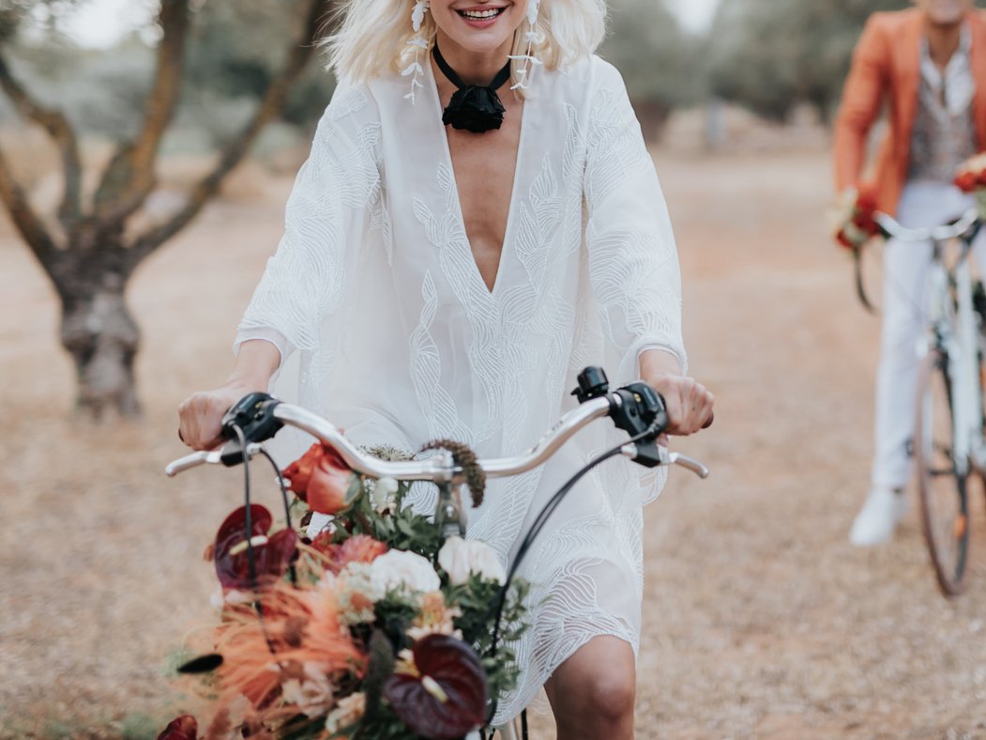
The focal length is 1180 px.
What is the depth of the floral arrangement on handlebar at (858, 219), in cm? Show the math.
Edges: (853, 186), (853, 251)
Physical size ≈ 25.8 cm
Apparent size = 251 - 186 = 65 px
Distance from the camera = focal length · physical size / apparent size = 1180 · 25.8 / 65 = 468.4 cm
